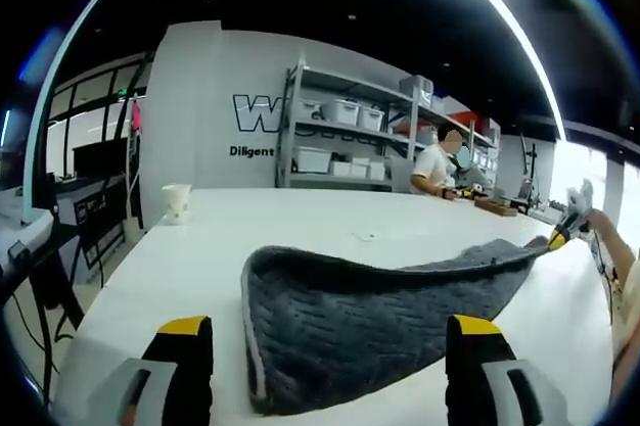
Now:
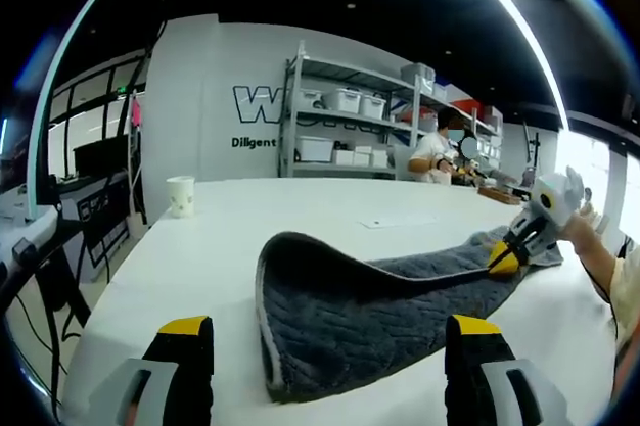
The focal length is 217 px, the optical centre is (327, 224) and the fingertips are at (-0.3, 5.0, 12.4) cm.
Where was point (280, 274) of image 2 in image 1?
[266, 288]
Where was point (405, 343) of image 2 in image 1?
[391, 360]
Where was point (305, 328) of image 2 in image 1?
[290, 342]
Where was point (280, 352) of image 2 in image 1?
[265, 365]
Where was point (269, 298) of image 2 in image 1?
[255, 312]
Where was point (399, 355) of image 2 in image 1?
[384, 371]
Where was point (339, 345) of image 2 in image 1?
[324, 360]
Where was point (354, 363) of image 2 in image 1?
[338, 378]
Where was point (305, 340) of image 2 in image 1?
[290, 354]
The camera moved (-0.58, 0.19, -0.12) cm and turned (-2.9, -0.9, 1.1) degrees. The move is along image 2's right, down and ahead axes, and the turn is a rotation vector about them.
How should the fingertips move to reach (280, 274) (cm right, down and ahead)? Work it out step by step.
Same point in image 1: (266, 288)
Lens distortion: small
With the camera's turn undone = (266, 288) rotated by (2.9, 0.9, -1.1) degrees = (272, 277)
Disparity in x = 272 − 280 = -8 px, too small to triangulate
Estimated depth ≈ 20.7 cm
Right of the camera ≈ -4.6 cm
Down from the camera ≈ 5.0 cm
Offset = (right, down, depth) − fingertips = (-4.6, 5.0, 20.7) − (-0.3, 5.0, 12.4) = (-4.3, 0.0, 8.3) cm
If I closed now, would that point be between the fingertips? no
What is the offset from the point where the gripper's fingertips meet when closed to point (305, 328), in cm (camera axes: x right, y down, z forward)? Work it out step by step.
Same point in image 1: (290, 342)
Lens distortion: too large to triangulate
Estimated depth ≈ 16.2 cm
Right of the camera ≈ -1.8 cm
Down from the camera ≈ 8.5 cm
Offset = (right, down, depth) − fingertips = (-1.8, 8.5, 16.2) − (-0.3, 5.0, 12.4) = (-1.5, 3.5, 3.8) cm
If I closed now, would that point be between the fingertips? no
